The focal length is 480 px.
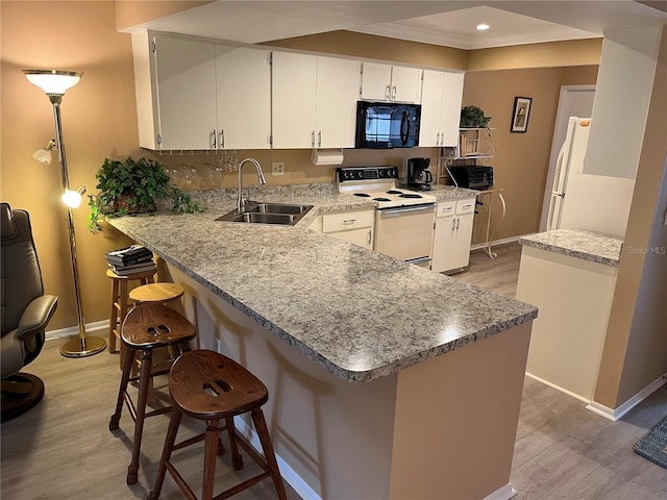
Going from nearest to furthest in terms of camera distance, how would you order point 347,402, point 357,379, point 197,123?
point 357,379
point 347,402
point 197,123

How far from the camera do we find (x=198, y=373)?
180 centimetres

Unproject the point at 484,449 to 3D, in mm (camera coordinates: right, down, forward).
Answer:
(610, 809, 1952)

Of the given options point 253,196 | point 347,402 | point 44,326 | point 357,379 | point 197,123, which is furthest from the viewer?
point 253,196

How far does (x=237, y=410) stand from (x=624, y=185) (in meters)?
2.91

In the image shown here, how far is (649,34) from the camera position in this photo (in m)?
2.46

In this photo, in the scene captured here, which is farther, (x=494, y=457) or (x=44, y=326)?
(x=44, y=326)

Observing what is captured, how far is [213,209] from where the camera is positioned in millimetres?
3619

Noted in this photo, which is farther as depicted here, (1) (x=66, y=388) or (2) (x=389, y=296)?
(1) (x=66, y=388)

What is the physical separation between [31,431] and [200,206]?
1.76 metres

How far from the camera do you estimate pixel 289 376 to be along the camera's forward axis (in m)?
2.06

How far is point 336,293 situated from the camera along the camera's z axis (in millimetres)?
1940

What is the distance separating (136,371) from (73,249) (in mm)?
998

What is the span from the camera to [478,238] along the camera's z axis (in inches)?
244

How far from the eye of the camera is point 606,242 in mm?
3100

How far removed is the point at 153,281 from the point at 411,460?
210cm

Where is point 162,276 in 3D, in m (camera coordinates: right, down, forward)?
(-1.11, 0.17, 3.12)

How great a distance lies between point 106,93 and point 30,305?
156 cm

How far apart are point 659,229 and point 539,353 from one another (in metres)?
1.08

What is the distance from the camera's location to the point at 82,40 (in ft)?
10.4

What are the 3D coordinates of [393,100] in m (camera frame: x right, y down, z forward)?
(0.56, -1.40, 4.50)

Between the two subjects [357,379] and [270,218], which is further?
[270,218]

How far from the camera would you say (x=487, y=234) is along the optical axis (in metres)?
6.12
